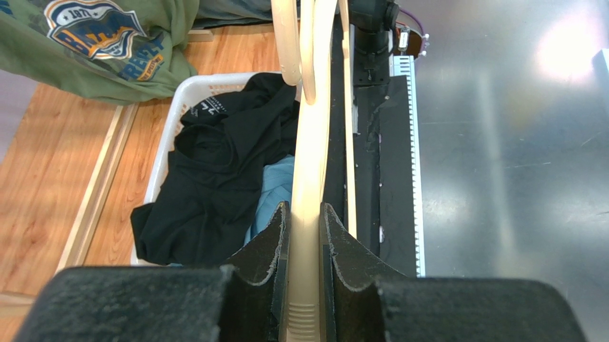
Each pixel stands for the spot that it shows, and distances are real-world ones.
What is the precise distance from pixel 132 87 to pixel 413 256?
0.562 meters

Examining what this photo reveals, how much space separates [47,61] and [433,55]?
2.239ft

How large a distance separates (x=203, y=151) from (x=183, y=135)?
1.85 inches

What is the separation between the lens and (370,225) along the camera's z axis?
0.510 meters

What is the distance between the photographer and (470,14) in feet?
2.080

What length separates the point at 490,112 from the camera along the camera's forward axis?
21.75 inches

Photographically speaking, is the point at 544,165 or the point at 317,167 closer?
the point at 317,167

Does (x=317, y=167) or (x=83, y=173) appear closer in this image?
(x=317, y=167)

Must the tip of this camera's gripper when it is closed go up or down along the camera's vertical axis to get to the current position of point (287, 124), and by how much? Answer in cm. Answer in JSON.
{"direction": "up", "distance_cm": 9.3}

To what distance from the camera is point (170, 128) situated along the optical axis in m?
0.510

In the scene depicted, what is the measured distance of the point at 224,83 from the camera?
531 mm

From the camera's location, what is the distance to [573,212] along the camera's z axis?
0.474 meters

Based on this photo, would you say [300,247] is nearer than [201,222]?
Yes

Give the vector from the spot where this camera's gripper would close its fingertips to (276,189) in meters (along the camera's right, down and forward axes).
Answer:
(-0.044, 0.002, 0.284)

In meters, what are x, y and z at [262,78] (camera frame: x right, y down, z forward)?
(-0.074, -0.154, 0.498)

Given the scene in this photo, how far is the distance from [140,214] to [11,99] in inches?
21.13

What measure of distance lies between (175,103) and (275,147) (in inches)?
8.63

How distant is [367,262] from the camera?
8.0 centimetres

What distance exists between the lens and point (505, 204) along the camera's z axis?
49.2cm

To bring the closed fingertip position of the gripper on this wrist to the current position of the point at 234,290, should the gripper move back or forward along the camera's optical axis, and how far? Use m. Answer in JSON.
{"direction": "back", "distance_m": 0.109}

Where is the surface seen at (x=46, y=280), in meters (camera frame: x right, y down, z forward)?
(-0.477, 0.194, 0.555)

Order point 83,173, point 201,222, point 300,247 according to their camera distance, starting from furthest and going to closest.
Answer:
point 83,173 → point 201,222 → point 300,247

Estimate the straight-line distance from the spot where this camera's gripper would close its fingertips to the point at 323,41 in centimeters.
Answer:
8.8

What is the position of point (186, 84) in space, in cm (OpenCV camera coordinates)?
(-21.3, -15.5, 53.4)

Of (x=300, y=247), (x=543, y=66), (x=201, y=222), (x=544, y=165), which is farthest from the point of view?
(x=543, y=66)

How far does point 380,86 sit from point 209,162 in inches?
14.01

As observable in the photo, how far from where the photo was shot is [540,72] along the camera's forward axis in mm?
567
